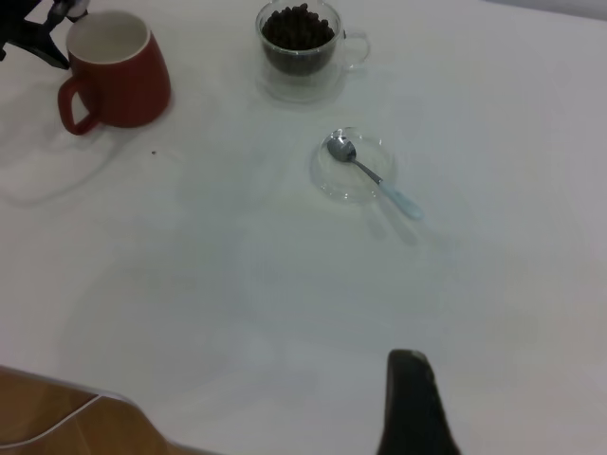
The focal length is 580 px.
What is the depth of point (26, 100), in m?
0.623
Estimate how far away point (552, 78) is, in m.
0.645
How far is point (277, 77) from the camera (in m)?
0.628
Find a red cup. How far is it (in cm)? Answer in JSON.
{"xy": [113, 71], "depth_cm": 53.2}
